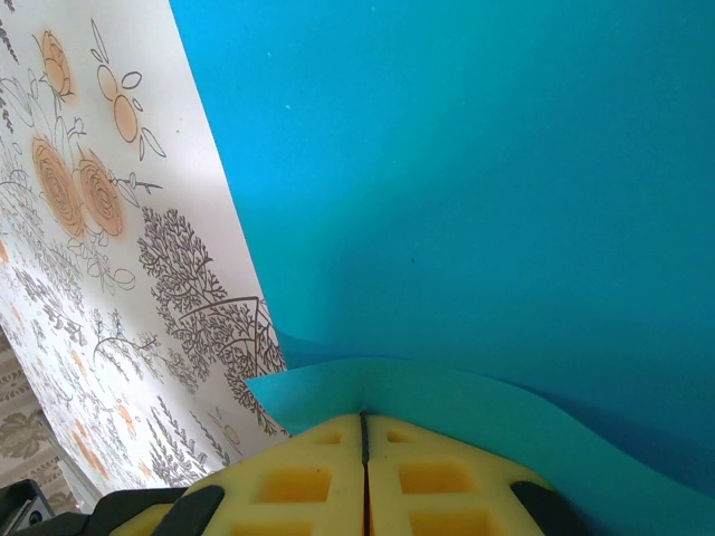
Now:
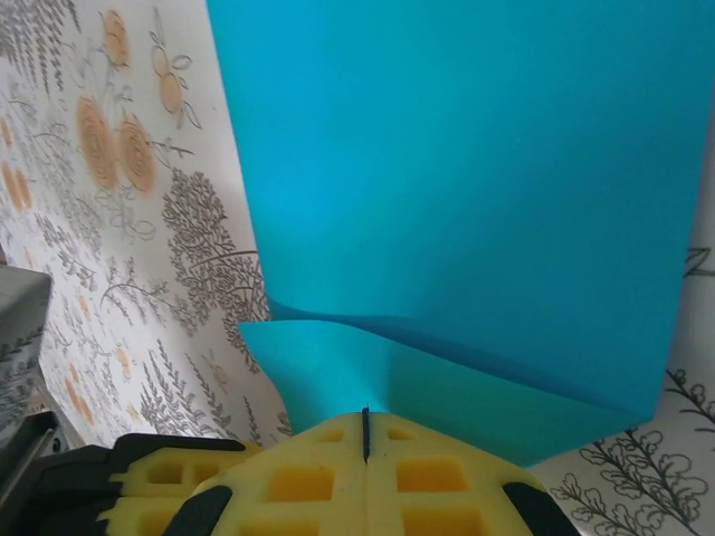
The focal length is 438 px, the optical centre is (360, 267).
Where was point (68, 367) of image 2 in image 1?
[74, 422]
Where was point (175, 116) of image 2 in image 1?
[135, 146]
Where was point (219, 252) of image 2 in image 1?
[209, 300]
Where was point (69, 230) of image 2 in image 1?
[49, 283]
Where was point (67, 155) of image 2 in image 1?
[31, 203]
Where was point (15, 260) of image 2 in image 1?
[4, 316]
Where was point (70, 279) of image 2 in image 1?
[60, 334]
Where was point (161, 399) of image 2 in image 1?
[171, 457]
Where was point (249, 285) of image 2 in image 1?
[250, 336]
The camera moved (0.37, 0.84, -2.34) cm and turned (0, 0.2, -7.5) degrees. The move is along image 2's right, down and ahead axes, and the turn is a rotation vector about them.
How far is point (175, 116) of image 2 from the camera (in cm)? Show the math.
Match in image 1: (135, 146)
Lens distortion: small
With the camera's turn undone = (135, 146) rotated by (0, -0.2, 7.5) degrees = (151, 117)
Shift in x = 151 - 175 = -24 px
Pixels from centre = 151 - 360 = -209 px
Depth = (focal length * move right - pixels from centre * move ahead) / shift = (438 * 0.37 - (-209) * (-2.34)) / (-24) = (162.06 - 489.06) / (-24) = -327 / (-24) = 13.6 cm
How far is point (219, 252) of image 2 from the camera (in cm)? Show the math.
Match in image 1: (209, 300)
Lens distortion: small
With the camera's turn undone = (209, 300) rotated by (0, -0.2, 7.5) degrees = (204, 280)
Shift in y = 280 - 252 = 28 px
Pixels from centre = 280 - 267 = 13 px
Depth = (focal length * move down - pixels from centre * move ahead) / shift = (438 * 0.84 - 13 * (-2.34)) / 28 = (367.92 - (-30.42)) / 28 = 398.34 / 28 = 14.2 cm
